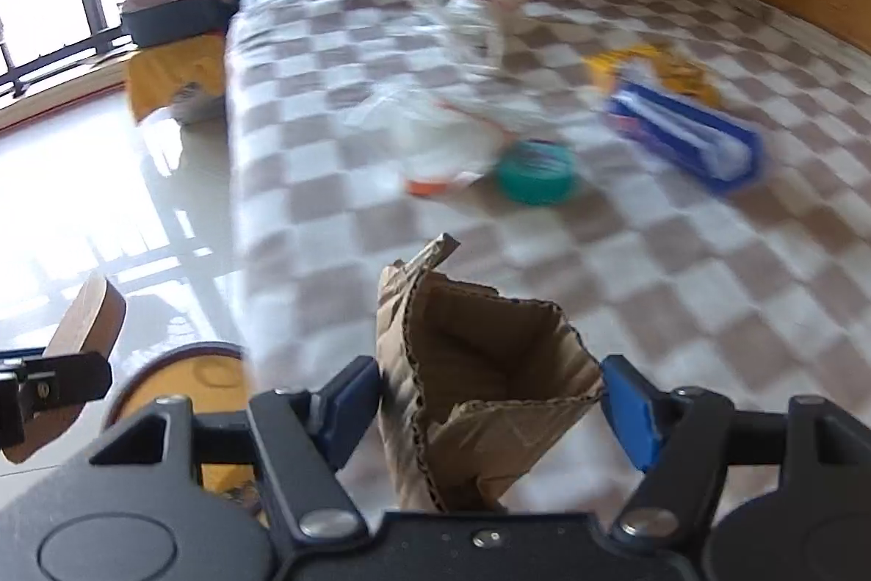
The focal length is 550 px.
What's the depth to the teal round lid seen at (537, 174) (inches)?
12.5 inches
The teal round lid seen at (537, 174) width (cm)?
5.2 centimeters
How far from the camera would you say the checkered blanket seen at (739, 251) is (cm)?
29.5 centimeters
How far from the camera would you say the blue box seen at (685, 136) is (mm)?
319 millimeters
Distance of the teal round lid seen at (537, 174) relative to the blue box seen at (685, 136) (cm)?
9.6 centimeters
